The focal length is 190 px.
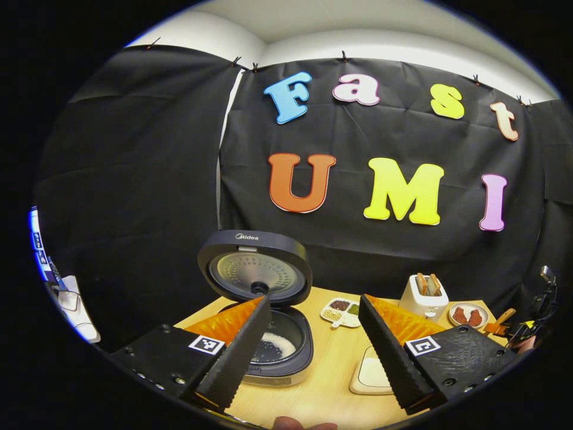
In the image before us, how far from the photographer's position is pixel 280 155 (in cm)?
88.1

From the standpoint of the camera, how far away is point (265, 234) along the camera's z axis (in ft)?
0.995

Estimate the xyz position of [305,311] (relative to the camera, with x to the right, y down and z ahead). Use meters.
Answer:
(0.052, 0.387, 0.594)

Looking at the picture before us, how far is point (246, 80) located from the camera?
0.887 metres

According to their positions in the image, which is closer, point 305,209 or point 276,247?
point 276,247

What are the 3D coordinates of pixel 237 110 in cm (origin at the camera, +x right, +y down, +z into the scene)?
(-31.0, -67.2, 91.9)

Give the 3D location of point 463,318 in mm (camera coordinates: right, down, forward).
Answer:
(598, 429, 349)

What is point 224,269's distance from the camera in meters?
0.368

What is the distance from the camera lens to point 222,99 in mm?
858

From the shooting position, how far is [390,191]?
70.9cm

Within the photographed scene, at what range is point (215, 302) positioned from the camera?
0.618 metres

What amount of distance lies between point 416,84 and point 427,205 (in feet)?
2.340

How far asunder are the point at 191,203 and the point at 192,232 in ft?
0.528

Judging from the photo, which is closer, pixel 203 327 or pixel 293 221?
pixel 203 327

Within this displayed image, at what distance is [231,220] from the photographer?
1029 millimetres

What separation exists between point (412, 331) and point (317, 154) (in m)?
0.850

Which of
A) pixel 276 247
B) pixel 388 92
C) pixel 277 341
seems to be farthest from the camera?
pixel 388 92

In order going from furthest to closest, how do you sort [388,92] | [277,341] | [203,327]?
[388,92]
[277,341]
[203,327]

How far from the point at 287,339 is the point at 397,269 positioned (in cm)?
59.0

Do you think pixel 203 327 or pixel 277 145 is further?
pixel 277 145

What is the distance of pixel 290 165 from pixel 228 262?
0.649m

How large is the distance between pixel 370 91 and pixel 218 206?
104.6 cm

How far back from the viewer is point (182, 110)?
2.288 ft
